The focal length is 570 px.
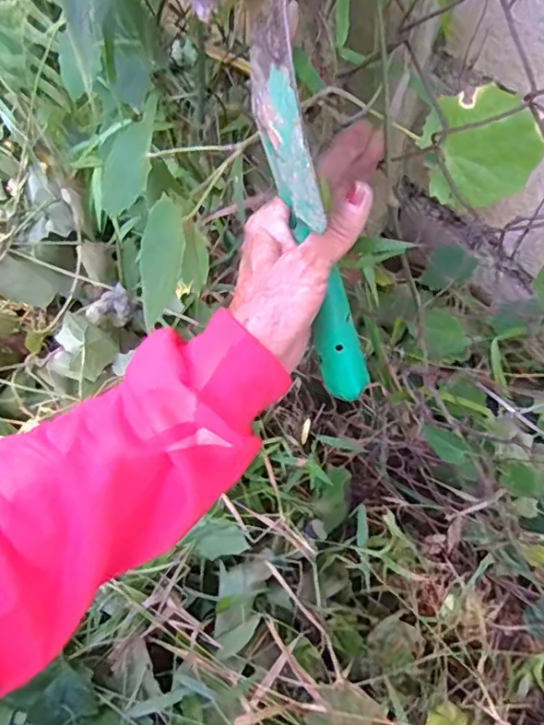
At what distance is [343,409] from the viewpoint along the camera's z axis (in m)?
0.737

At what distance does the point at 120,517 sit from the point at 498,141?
0.273 meters

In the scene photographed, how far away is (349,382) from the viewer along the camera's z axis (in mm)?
329

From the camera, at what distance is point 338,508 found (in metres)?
0.706

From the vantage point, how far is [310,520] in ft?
2.309

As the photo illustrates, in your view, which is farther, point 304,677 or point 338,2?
point 304,677

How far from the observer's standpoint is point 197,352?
274mm

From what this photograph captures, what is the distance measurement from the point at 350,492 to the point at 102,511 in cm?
49.9

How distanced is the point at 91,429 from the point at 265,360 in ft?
0.292

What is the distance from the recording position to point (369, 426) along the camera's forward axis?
0.720m

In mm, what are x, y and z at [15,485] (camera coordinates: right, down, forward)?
(-117, 56, 256)

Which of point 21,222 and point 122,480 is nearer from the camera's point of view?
point 122,480

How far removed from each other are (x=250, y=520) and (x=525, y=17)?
2.150 feet

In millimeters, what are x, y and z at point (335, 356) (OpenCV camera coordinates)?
(35, -4, 320)

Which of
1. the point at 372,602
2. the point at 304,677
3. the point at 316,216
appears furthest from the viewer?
the point at 372,602

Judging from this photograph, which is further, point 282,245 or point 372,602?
point 372,602

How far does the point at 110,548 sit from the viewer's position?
0.276 m

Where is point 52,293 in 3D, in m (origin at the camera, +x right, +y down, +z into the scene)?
(-0.289, -0.091, 0.729)

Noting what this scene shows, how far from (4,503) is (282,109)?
0.212 m

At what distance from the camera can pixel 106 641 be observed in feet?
1.894

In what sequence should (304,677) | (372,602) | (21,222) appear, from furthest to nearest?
(372,602)
(21,222)
(304,677)

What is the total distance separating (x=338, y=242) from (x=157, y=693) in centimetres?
50.1

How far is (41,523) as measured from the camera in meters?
0.261
